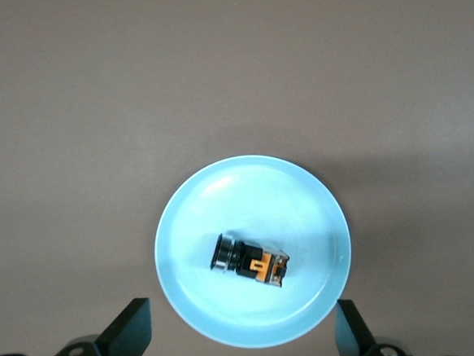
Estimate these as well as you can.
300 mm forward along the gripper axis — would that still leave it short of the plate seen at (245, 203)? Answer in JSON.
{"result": false}
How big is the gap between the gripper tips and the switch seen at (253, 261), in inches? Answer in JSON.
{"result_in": 4.5}
